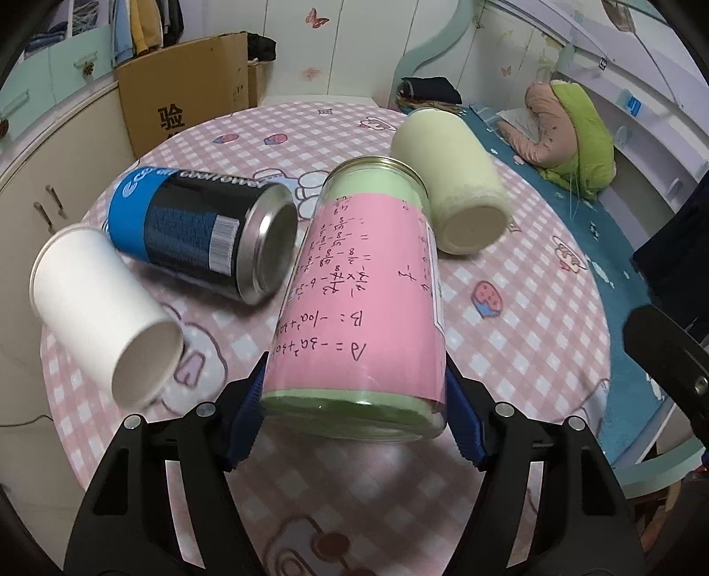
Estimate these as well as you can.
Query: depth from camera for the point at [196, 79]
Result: about 578 mm
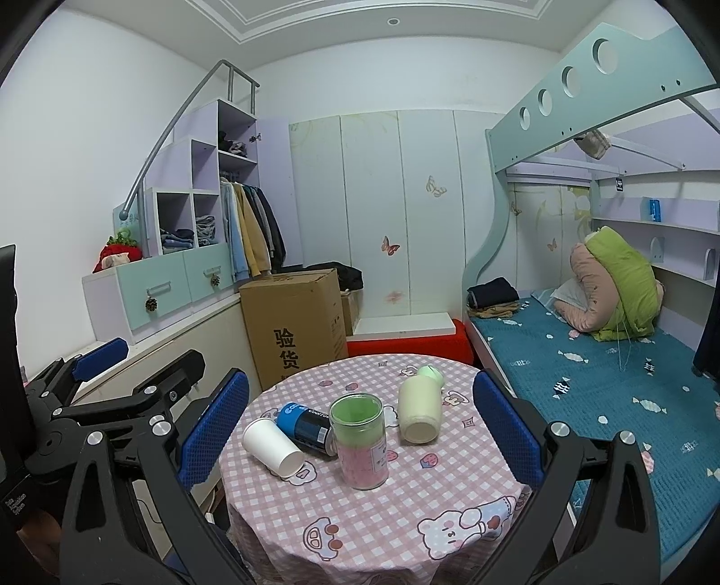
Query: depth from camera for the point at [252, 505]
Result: about 287 mm
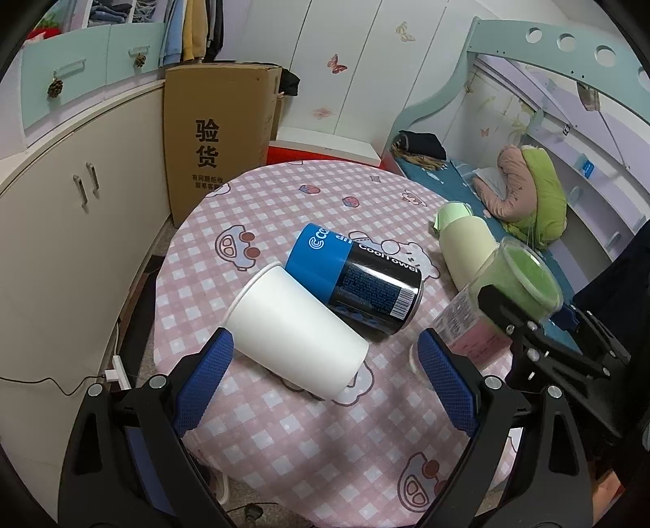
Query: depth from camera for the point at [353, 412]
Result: about 169 mm
